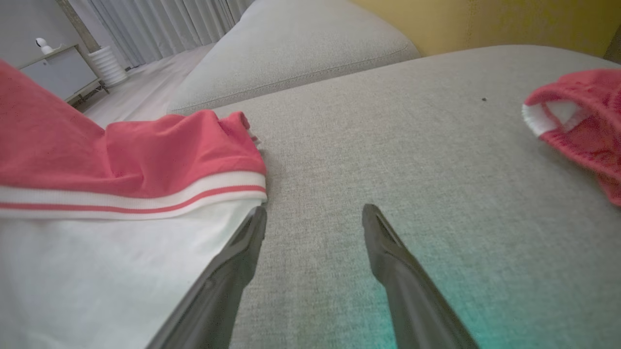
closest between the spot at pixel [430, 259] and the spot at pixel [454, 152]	The spot at pixel [430, 259].
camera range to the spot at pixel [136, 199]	144 millimeters.
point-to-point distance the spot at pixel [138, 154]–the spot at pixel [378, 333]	161 millimeters.
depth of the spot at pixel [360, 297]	101 millimeters.
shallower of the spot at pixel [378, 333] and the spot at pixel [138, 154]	The spot at pixel [378, 333].
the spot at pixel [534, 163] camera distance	131 millimeters.
